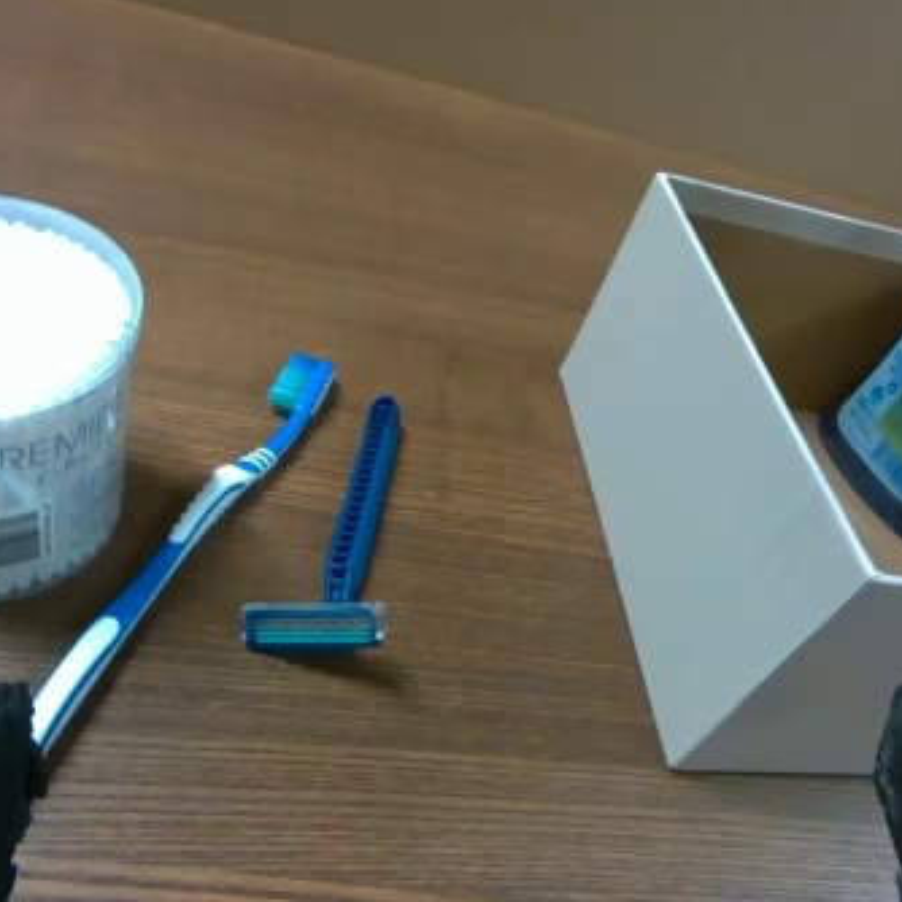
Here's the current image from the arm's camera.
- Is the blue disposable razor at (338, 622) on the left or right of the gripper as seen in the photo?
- The blue disposable razor at (338, 622)? left.
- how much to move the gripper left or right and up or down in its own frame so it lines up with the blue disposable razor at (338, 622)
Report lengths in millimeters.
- It's 36 millimeters to the left and 92 millimeters down.
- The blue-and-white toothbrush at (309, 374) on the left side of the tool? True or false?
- True.
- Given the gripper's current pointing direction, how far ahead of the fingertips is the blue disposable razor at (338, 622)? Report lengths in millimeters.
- Roughly 130 millimeters.
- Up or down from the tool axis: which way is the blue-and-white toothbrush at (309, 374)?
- Move the gripper down.
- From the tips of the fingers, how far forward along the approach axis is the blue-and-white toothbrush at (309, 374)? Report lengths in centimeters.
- 23.6 centimeters in the pointing direction.
